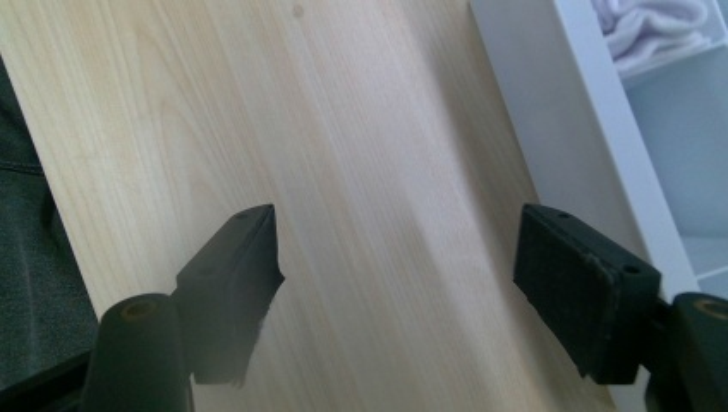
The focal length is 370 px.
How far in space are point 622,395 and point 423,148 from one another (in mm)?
145

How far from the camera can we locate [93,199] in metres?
0.187

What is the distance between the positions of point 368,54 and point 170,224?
13.0 centimetres

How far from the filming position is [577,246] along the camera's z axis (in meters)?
0.077

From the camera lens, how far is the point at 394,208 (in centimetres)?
18.5

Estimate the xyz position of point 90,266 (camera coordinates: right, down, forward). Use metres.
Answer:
(-0.138, 0.031, 0.187)

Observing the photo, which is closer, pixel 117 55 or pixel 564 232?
pixel 564 232

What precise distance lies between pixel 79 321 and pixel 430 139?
251mm

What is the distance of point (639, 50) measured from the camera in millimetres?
127

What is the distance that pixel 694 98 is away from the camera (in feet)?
0.477

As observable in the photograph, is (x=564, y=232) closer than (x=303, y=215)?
Yes

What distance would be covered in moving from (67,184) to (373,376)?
182 millimetres

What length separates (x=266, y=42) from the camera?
0.612 ft

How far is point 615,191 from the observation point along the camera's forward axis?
109 mm

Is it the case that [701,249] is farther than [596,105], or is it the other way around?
[701,249]

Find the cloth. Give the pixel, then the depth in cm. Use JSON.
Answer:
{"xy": [641, 26], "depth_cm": 12.6}

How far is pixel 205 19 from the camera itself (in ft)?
0.615

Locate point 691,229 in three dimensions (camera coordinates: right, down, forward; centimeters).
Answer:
(14.6, 1.1, 16.5)
